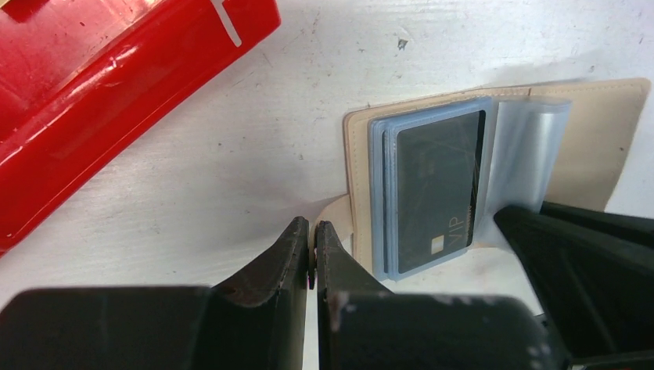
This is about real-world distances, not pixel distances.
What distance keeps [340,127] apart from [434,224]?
0.08m

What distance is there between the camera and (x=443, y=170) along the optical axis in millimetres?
178

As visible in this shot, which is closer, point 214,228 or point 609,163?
point 214,228

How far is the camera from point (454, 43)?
6.45 inches

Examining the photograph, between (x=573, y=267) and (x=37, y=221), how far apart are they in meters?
0.22

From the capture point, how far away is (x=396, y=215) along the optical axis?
0.18 metres

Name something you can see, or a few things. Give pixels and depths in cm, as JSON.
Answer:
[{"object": "blue-edged sleeve", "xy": [437, 180], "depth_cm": 17.9}]

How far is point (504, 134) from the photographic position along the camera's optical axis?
0.18 metres

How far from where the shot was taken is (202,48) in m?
0.10

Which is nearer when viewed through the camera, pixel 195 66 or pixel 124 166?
pixel 195 66

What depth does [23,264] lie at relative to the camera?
0.446ft

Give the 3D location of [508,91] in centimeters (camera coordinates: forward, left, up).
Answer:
(18.2, -9.8, 5.0)

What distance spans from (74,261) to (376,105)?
15.1 centimetres

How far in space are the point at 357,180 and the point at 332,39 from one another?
0.220ft

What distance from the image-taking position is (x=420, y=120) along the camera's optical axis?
0.546 feet

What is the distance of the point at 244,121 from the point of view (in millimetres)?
144

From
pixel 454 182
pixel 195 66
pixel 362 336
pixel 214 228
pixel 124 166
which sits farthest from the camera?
pixel 454 182

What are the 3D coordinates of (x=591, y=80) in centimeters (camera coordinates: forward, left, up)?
(20.5, -16.1, 6.3)
